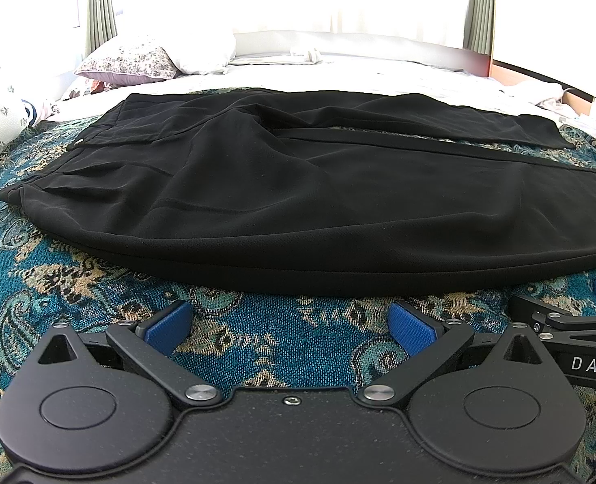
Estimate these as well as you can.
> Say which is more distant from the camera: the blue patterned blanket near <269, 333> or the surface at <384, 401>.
blue patterned blanket near <269, 333>
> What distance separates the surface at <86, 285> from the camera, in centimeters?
15.4
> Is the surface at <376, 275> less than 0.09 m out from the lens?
no
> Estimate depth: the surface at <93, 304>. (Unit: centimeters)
14.4
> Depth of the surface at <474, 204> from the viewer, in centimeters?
22.4
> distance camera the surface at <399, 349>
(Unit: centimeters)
13.2
